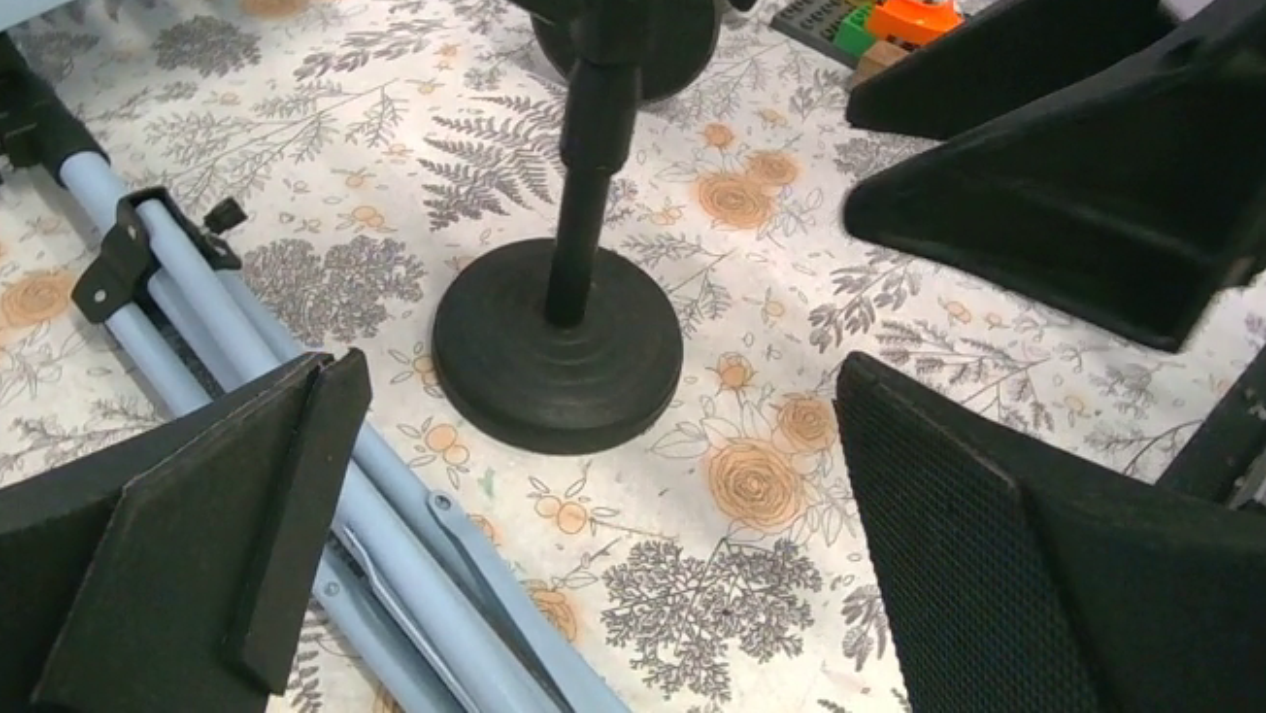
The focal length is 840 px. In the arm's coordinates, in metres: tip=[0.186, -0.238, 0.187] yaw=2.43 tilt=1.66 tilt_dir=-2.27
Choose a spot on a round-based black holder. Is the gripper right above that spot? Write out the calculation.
Round-based black holder: at (558, 329)
Going straight down, the gripper lands at: (516, 659)
Error right in the picture ~ 0.009 m
Error up in the picture ~ 0.135 m
Picture right, in the arm's axes = (cos(yaw), sin(yaw)) = (cos(2.43), sin(2.43)) = (-0.757, 0.653)
Picture up, in the arm's axes = (-sin(yaw), cos(yaw)) = (-0.653, -0.757)
Move = error right * picture right + error up * picture up = 0.009 * (-0.757, 0.653) + 0.135 * (-0.653, -0.757) = (-0.095, -0.096) m
Target = tip + move = (0.186, -0.238) + (-0.095, -0.096) = (0.091, -0.334) m
Length of the move = sqrt((-0.095)**2 + (-0.096)**2) = 0.135 m
Lined up (within 0.02 m)? 0.135 >= 0.02, so no
